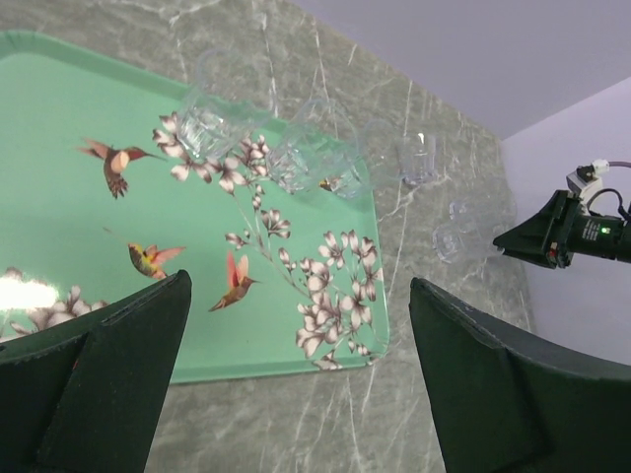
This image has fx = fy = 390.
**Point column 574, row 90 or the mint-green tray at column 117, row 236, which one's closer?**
mint-green tray at column 117, row 236

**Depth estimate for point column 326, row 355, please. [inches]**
17.8

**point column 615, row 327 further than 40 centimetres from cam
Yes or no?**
Yes

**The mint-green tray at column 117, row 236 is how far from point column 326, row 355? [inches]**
10.2

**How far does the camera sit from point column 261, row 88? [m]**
0.516

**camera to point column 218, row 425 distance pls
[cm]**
35.9

